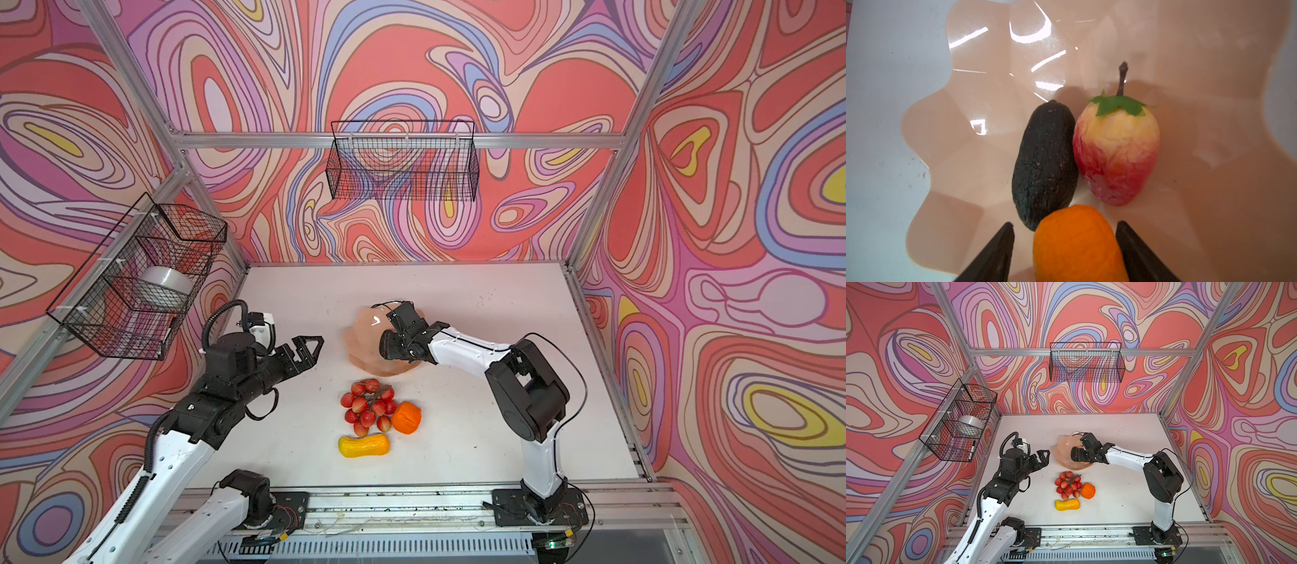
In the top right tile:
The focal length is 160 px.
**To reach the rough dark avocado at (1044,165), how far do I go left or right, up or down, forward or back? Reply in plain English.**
The move that takes the tool tip to the rough dark avocado at (1044,165), in its own frame, is 0.011 m to the left, 0.024 m up and 0.028 m forward.

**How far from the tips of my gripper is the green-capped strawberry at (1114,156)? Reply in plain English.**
The green-capped strawberry at (1114,156) lies roughly 0.052 m from the fingertips.

